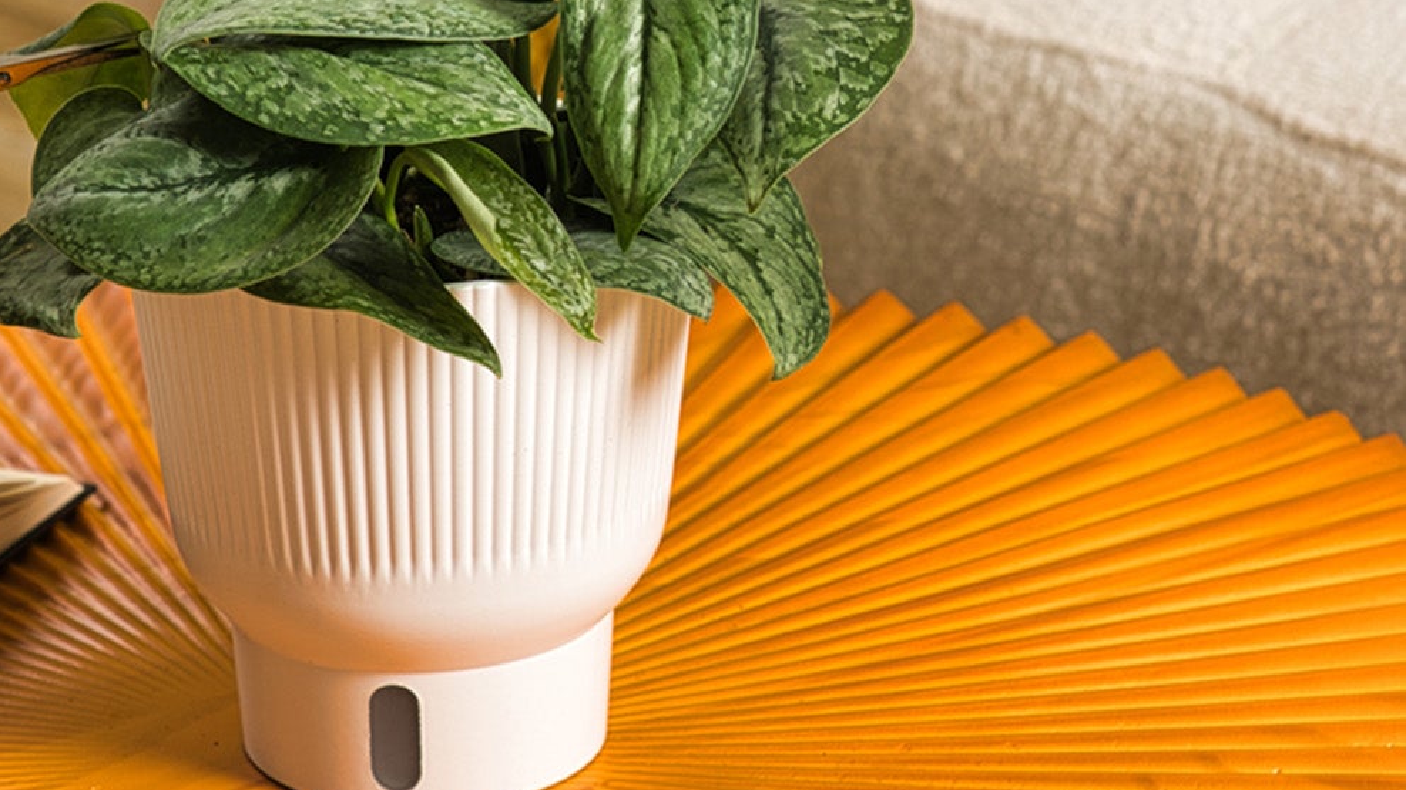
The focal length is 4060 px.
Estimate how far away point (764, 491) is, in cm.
135.2
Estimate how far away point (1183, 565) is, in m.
1.295
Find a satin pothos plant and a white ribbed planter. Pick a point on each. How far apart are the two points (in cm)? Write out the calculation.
Satin pothos plant: pixel (470, 110), depth ≈ 109.4 cm
White ribbed planter: pixel (416, 530), depth ≈ 115.7 cm
Gap across the image ≈ 12.2 cm
Depth gap = 115.7 − 109.4 = 6.3 cm
Distance = √(gap across the image² + depth gap²) = √(12.2² + 6.3²) = 13.7 cm
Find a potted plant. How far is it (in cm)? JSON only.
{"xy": [446, 276], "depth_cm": 114.1}
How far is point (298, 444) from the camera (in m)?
1.154
